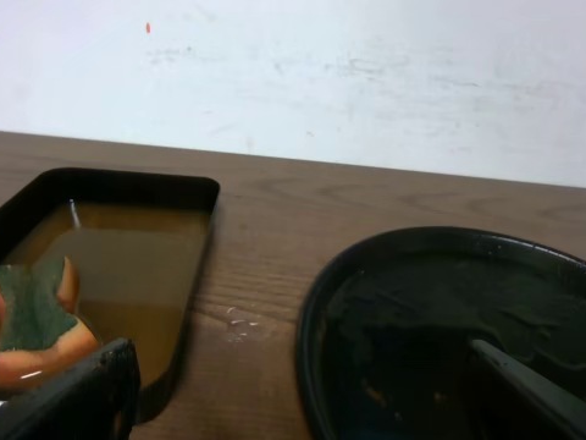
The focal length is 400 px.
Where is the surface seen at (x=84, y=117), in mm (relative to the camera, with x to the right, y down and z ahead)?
(-310, -152, 593)

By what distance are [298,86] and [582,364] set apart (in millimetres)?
455

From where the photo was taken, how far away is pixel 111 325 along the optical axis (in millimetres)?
302

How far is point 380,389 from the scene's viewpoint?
0.274 metres

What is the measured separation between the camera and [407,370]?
0.948 ft

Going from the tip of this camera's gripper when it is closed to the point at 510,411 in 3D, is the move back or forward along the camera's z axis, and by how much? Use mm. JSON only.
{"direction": "back", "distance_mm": 21}

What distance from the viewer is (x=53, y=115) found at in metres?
0.593

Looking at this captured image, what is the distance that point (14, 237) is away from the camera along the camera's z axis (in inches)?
14.52

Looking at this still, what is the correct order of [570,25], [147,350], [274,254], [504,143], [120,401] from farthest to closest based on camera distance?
[504,143] → [570,25] → [274,254] → [147,350] → [120,401]

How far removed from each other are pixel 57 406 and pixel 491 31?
2.002 ft

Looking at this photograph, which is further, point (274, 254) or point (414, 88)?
point (414, 88)

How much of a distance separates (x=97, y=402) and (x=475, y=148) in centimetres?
63.0

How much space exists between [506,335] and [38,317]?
1.179ft

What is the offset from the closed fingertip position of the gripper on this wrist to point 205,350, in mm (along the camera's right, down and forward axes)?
(-65, 62, 199)

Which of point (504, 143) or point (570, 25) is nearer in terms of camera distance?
point (570, 25)

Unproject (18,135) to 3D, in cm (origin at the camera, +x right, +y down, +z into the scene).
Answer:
(-41.0, -12.7, 59.6)

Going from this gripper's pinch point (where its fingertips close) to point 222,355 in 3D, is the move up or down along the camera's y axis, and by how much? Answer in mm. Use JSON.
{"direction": "down", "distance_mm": 65}

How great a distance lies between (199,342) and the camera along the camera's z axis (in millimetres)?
299

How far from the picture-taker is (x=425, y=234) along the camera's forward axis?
0.428m

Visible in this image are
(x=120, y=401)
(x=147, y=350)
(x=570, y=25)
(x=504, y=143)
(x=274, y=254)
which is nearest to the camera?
(x=120, y=401)

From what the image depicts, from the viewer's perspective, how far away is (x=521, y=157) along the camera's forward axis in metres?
0.607

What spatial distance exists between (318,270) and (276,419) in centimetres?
15.9

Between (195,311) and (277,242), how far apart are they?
0.125 meters

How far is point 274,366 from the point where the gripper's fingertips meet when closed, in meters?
0.206

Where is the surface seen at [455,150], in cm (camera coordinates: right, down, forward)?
(25.1, -10.6, 60.4)

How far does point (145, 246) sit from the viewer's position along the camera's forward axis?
38.8 cm
